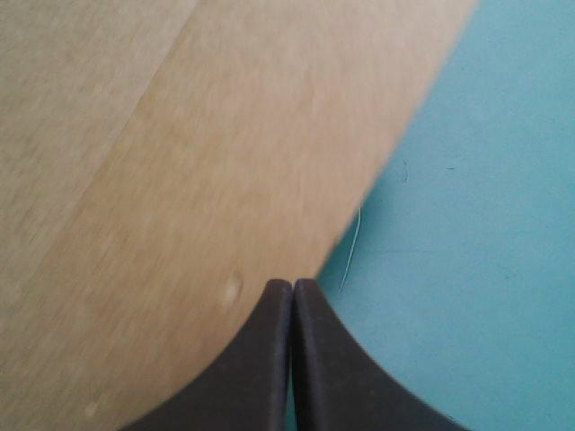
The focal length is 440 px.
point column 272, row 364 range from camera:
0.08 meters
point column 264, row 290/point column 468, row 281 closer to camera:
point column 264, row 290
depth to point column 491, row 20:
0.28 meters
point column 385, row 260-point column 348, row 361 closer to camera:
point column 348, row 361
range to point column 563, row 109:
0.26 meters
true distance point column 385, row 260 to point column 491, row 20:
0.17 meters
